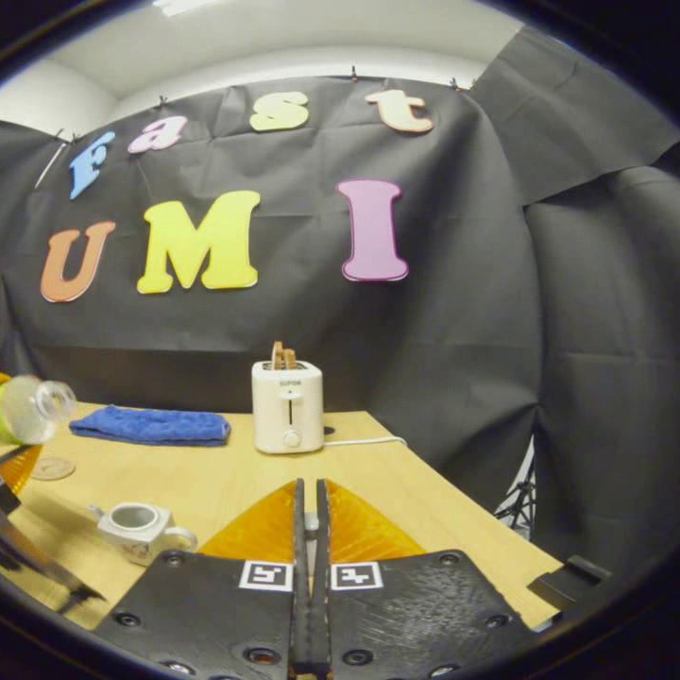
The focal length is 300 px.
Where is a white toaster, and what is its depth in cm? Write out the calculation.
Location: (288, 390)
Opposite edges: (253, 407), (322, 406)
Size in pixels = sqrt((322 - 253)^2 + (407 - 406)^2) = 69 px
Physical size ≈ 12.1 cm
Distance = focal length * physical size / size in pixels = 300 * 12.1 / 69 = 52.6 cm
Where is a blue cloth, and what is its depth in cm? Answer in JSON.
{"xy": [162, 428], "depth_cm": 54.1}
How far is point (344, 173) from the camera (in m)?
0.733
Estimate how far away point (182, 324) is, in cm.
72.5
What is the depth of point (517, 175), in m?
0.555
